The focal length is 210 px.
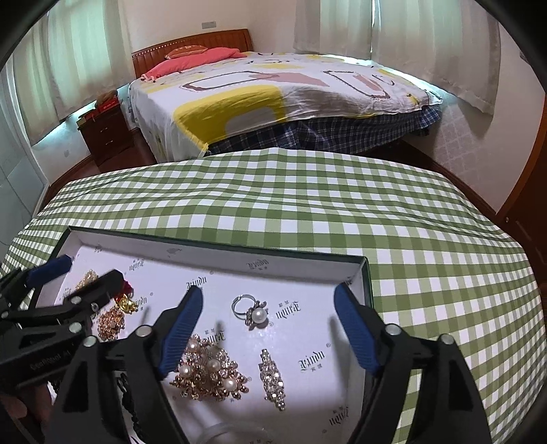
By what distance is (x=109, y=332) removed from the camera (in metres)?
0.13

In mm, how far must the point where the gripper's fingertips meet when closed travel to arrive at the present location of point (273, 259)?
27

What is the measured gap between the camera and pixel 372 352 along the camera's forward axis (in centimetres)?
6.4

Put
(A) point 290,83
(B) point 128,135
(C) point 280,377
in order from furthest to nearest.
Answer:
(B) point 128,135 → (A) point 290,83 → (C) point 280,377

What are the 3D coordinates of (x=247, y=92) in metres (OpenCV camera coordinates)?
(-0.037, -0.268, 0.326)

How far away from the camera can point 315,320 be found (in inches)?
5.57

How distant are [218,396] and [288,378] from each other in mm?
49

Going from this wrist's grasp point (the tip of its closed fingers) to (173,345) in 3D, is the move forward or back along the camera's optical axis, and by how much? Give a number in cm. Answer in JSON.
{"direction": "back", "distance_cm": 5.9}

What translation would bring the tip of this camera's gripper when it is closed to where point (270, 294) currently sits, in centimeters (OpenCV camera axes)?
(0.2, 0.9, 2.7)

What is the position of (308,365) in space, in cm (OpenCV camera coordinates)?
(2.8, 8.9, 12.1)

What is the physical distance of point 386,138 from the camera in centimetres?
68.7

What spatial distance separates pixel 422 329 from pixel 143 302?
24.1 centimetres

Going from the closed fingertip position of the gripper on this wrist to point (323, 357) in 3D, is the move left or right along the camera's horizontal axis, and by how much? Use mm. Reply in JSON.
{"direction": "right", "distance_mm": 38}

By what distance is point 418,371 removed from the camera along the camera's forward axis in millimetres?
104

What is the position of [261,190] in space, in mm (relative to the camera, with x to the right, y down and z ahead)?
(-7, -56, 261)

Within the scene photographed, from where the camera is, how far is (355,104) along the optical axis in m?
0.47

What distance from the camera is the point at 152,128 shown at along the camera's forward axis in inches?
19.13

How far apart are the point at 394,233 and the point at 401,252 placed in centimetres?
2.1

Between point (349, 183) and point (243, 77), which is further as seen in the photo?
point (243, 77)

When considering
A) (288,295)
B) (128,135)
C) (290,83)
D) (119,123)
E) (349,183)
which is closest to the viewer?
(288,295)

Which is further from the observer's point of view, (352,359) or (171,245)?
(171,245)

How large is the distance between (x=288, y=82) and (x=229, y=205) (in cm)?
38.1

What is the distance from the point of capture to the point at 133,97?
3.557 ft

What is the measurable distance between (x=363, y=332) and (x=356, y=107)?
61.1cm

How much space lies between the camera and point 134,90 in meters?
1.04

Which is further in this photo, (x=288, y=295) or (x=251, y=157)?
(x=251, y=157)

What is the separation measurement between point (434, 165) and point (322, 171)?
1374 mm
